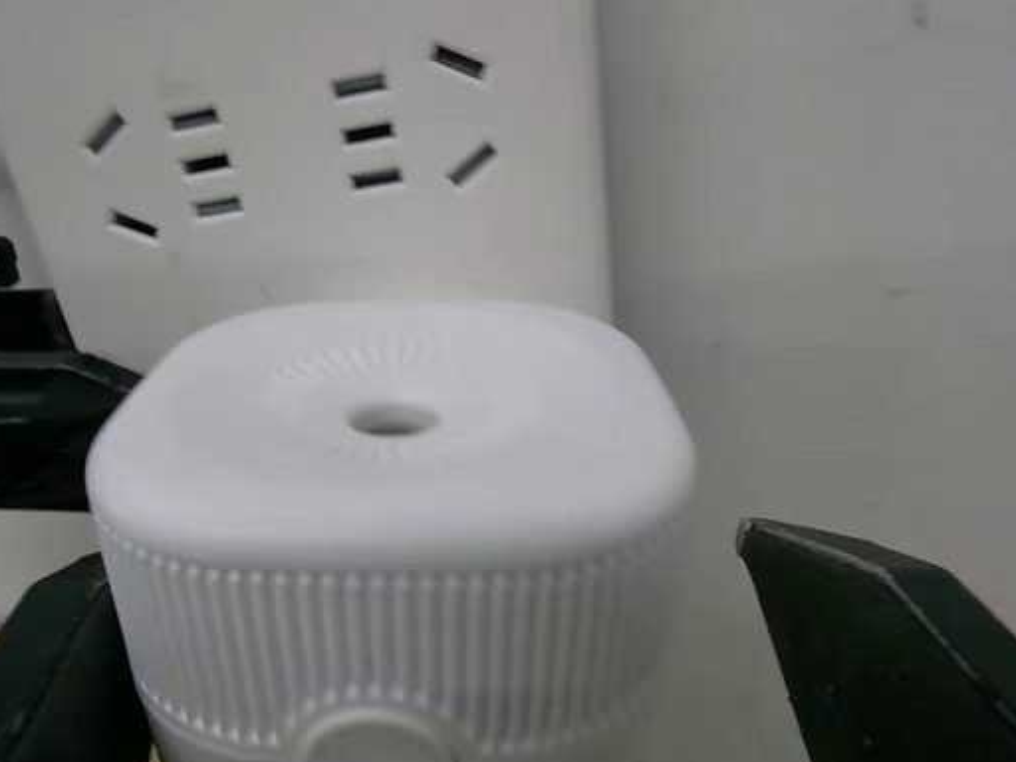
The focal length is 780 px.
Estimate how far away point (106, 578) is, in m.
0.08
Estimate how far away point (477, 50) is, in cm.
9.5
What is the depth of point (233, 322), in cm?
9.6
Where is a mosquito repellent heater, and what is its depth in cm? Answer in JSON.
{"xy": [393, 534], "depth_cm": 6.0}
